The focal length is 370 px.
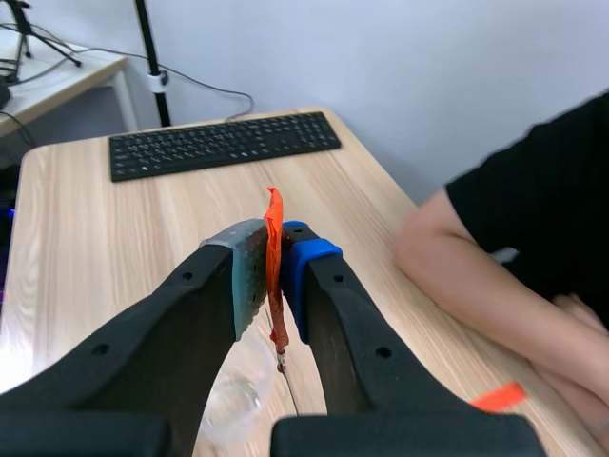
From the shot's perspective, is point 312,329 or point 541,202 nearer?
point 312,329

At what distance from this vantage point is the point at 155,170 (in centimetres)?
62.8

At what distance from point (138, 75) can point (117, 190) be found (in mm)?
508

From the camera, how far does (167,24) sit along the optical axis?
2.711 feet

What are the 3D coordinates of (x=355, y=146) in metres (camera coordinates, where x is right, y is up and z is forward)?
(0.090, 0.161, 0.745)

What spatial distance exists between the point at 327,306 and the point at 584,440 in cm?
47.0

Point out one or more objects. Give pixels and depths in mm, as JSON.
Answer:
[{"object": "short orange-red strip", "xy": [275, 257], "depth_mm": 119}]

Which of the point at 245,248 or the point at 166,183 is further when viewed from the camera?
the point at 166,183

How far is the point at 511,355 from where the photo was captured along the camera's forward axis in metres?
0.454

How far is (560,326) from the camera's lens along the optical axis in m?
0.390

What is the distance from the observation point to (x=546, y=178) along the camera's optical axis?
0.412 m

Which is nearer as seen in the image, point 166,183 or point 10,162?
point 166,183

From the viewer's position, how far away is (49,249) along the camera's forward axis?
1.683 ft

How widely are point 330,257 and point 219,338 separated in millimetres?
36

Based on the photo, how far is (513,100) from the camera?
27.45 inches

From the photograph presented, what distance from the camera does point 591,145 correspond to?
0.389 metres

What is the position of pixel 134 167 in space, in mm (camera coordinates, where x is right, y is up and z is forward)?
(-298, 101, 627)

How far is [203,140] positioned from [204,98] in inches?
11.99
